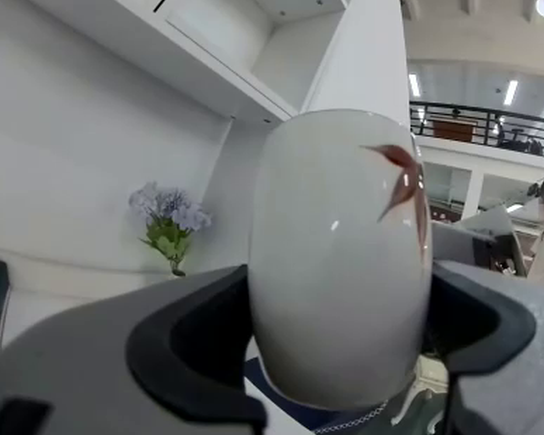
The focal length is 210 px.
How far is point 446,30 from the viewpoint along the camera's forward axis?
7.967 ft

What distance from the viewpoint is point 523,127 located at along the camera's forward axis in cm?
193.4

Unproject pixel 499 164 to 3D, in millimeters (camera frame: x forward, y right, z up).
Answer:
(2155, 3772, 688)

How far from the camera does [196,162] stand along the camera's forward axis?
52.8 centimetres

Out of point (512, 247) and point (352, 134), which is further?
point (512, 247)

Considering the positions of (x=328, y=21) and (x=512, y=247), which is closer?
(x=512, y=247)

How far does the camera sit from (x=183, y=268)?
59.6 cm

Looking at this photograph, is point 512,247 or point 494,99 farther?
point 494,99

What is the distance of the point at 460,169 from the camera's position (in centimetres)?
269.1

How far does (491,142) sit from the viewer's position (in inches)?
93.06

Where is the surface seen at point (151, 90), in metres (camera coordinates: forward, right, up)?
(0.395, -0.271, 0.242)

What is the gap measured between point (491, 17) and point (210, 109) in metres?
6.297

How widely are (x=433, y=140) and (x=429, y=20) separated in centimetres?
335.6

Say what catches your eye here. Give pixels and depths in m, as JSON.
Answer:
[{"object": "cup", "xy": [340, 258], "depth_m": 0.056}]

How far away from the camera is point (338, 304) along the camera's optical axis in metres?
0.057

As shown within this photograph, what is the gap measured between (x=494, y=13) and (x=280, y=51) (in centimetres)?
619.4

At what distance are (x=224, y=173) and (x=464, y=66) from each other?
5.732 metres

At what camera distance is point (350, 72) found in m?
0.760
